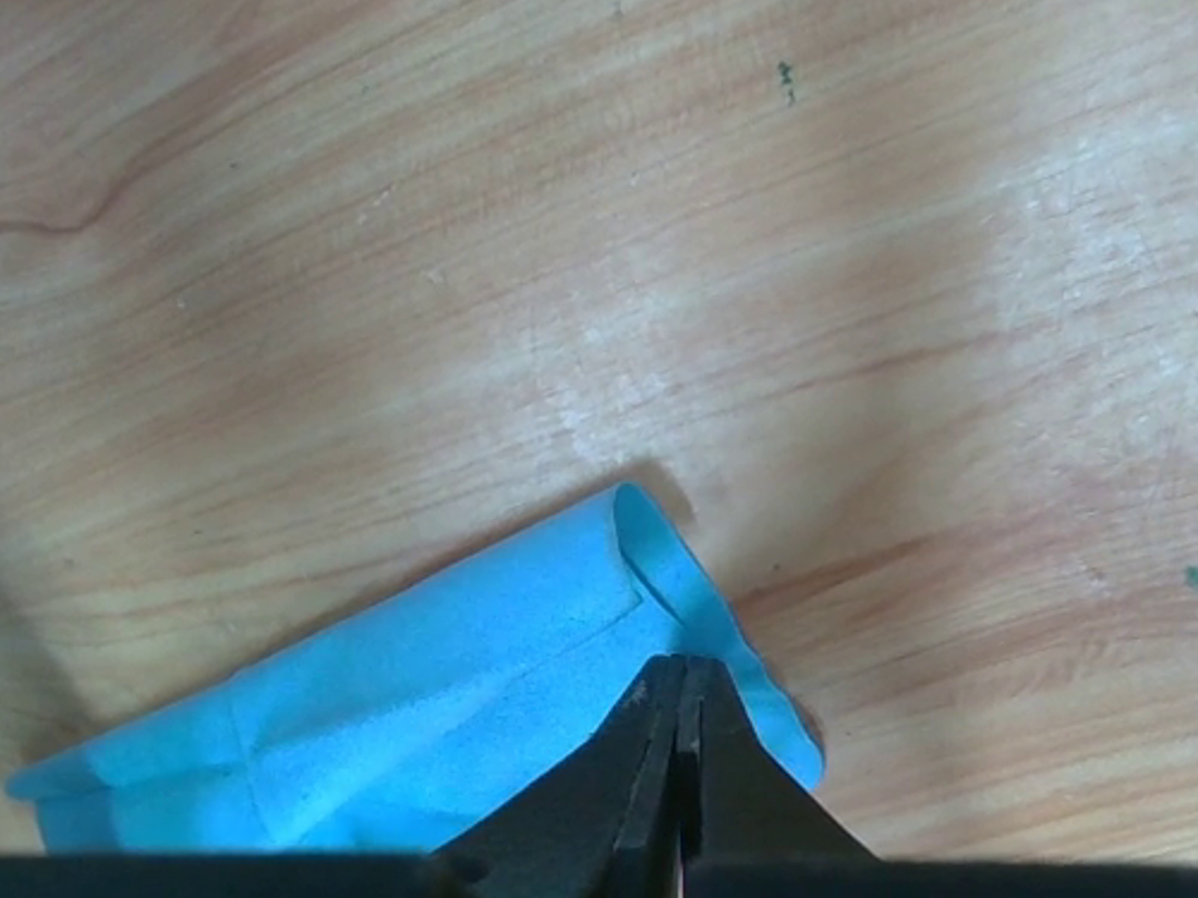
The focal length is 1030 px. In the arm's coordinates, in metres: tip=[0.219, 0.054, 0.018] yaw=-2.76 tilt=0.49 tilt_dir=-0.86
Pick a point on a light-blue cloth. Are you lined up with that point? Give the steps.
Light-blue cloth: pixel (367, 738)
Spot straight below the gripper: (695, 667)
Error right in the picture ~ -0.051 m
Error up in the picture ~ -0.014 m
Picture right, in the arm's axes = (cos(yaw), sin(yaw)) = (cos(-2.76), sin(-2.76)) = (-0.928, -0.372)
Picture up, in the arm's axes = (-sin(yaw), cos(yaw)) = (0.372, -0.928)
Move = error right * picture right + error up * picture up = -0.051 * (-0.928, -0.372) + (-0.014) * (0.372, -0.928) = (0.042, 0.032) m
Goal = tip + move = (0.219, 0.054) + (0.042, 0.032) = (0.261, 0.086) m
Distance to move = sqrt(0.042**2 + 0.032**2) = 0.053 m
Lined up (within 0.02 m)? 0.053 >= 0.02, so no
